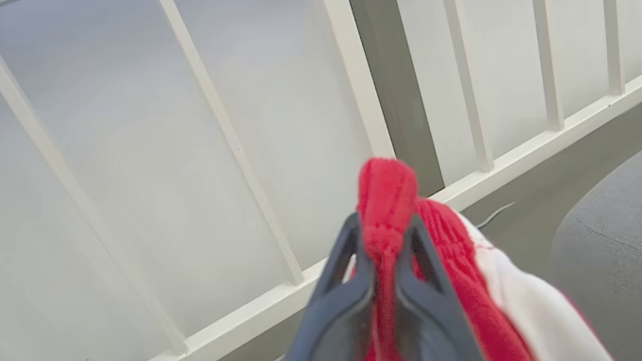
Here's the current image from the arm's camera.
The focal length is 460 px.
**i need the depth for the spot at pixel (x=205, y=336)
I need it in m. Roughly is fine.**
About 0.70 m.

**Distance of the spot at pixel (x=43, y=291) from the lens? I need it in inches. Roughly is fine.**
About 32 in.

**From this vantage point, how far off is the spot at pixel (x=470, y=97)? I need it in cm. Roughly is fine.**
About 77 cm.

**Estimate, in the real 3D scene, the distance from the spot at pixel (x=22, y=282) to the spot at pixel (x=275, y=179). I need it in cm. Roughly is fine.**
About 46 cm.

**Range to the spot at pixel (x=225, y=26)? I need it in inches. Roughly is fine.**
About 32 in.

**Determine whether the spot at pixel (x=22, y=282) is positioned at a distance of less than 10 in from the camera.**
No.

